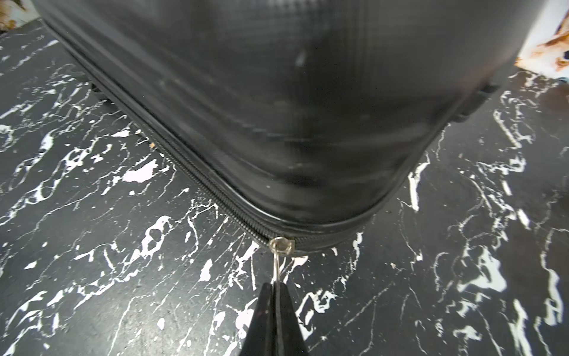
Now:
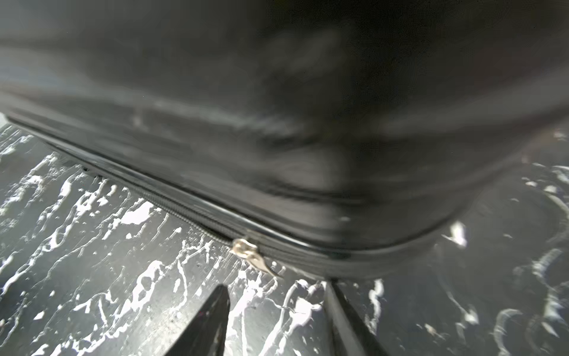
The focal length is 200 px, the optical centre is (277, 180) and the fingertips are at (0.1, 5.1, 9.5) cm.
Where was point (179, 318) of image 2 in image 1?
[191, 263]
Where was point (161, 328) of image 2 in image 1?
[175, 272]
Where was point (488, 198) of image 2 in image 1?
[434, 179]
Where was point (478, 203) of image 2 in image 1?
[429, 183]
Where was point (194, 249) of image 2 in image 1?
[204, 207]
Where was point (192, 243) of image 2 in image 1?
[201, 201]
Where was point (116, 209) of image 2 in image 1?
[115, 167]
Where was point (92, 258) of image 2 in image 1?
[90, 212]
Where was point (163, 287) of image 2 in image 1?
[174, 238]
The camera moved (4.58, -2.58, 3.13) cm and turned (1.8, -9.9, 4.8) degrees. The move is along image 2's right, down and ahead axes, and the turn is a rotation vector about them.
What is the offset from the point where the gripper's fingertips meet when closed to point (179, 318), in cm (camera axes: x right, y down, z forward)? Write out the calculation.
In image 1: (191, 263)
Lens distortion: small
Without the rotation = (191, 263) rotated by (-1.8, 9.9, -4.8) degrees = (236, 271)
Disparity in x = 236 - 179 = 57 px
Pixels from centre = 236 - 277 = -41 px
Depth = (focal length × move right - pixels from centre × move ahead) / disparity = (200 × 4.58 - (-41) × 3.13) / 57 = (916 - (-128.33)) / 57 = 1044.33 / 57 = 18.3 cm
Right of the camera ≈ -9.0 cm
Down from the camera ≈ 11.9 cm
Offset = (right, down, depth) - fingertips = (-9.0, 11.9, 18.3) - (0.1, 5.1, 9.5) = (-9.1, 6.8, 8.8) cm
Between the fingers? no
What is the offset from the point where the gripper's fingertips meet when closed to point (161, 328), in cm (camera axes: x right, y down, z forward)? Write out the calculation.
In image 1: (175, 272)
Lens distortion: small
Without the rotation = (175, 272) rotated by (-1.8, 9.9, -4.8) degrees = (222, 280)
Disparity in x = 222 - 161 = 61 px
Pixels from centre = 222 - 277 = -55 px
Depth = (focal length × move right - pixels from centre × move ahead) / disparity = (200 × 4.58 - (-55) × 3.13) / 61 = (916 - (-172.15)) / 61 = 1088.15 / 61 = 17.8 cm
Right of the camera ≈ -10.3 cm
Down from the camera ≈ 12.3 cm
Offset = (right, down, depth) - fingertips = (-10.3, 12.3, 17.8) - (0.1, 5.1, 9.5) = (-10.4, 7.2, 8.3) cm
Between the fingers? no
